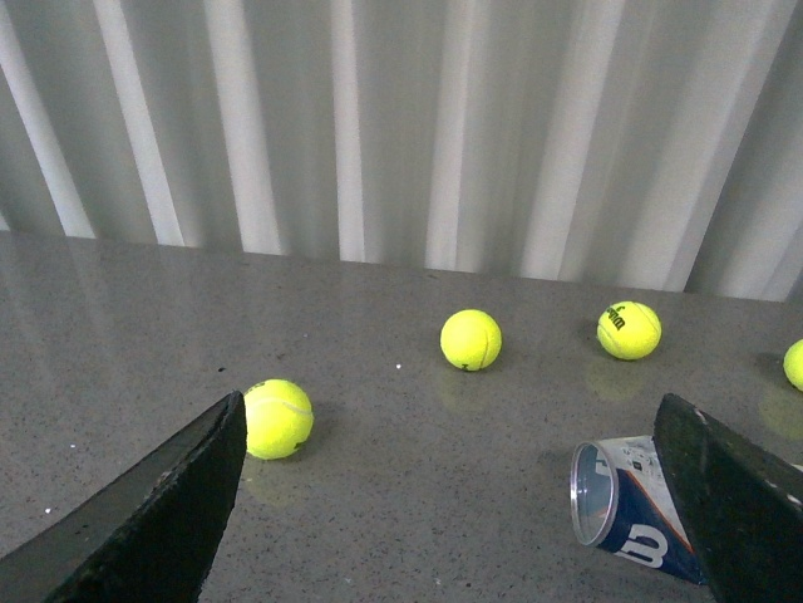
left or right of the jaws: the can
right
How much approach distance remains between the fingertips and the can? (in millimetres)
131
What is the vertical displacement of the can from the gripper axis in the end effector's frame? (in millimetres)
down 201
